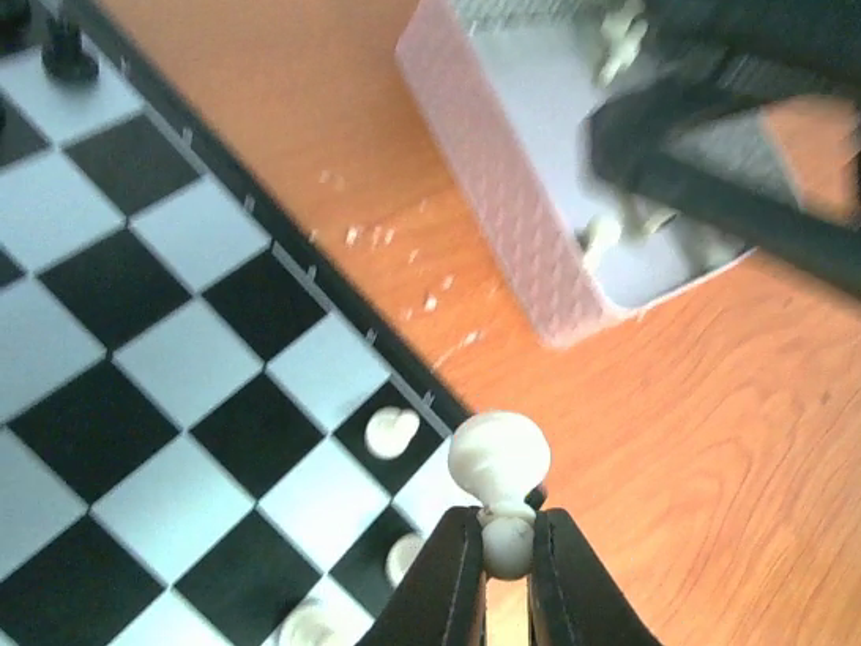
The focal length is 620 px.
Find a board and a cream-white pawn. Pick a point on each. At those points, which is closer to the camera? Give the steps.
Board: at (197, 372), depth: about 19.6 cm
Cream-white pawn: at (499, 451), depth: about 9.1 cm
Compare the depths: 9.1 < 19.6
Closer to the camera: cream-white pawn
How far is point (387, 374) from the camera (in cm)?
22.7
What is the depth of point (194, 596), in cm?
17.7
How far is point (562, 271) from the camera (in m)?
0.255
